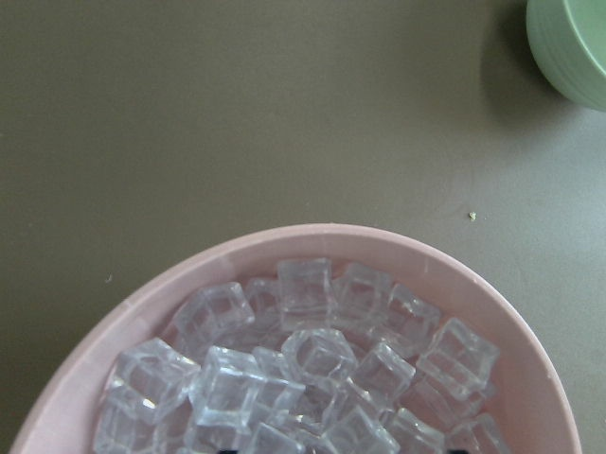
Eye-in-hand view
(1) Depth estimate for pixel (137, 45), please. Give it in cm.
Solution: It's roughly 23.7 centimetres from the lens.
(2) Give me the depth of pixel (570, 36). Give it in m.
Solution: Maybe 0.253 metres.
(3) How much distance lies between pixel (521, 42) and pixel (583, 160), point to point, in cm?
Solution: They're about 9.6 centimetres apart.
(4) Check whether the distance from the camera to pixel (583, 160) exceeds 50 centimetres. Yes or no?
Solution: No
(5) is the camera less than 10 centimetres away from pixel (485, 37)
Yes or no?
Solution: No
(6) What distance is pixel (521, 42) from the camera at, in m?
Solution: 0.311 metres from the camera.
